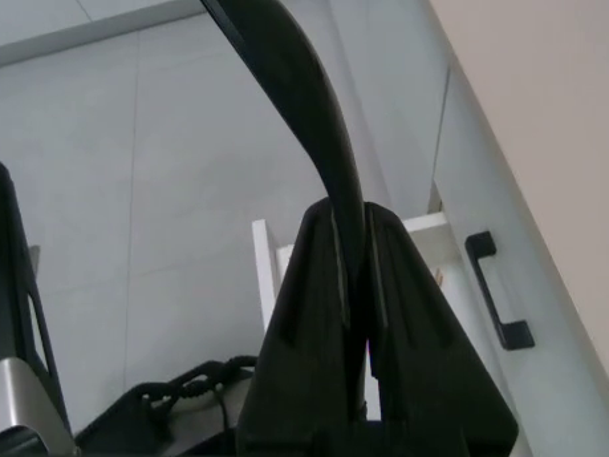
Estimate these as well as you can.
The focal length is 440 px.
Q: Find the distance between point (129, 302) and the camera. Roughly is fine.
A: about 1.2 metres
Q: In this picture, how far from the camera is point (170, 109)? Roughly is fine.
A: about 1.5 metres
Q: Range to point (0, 133)? Roughly is fine.
A: about 1.7 metres
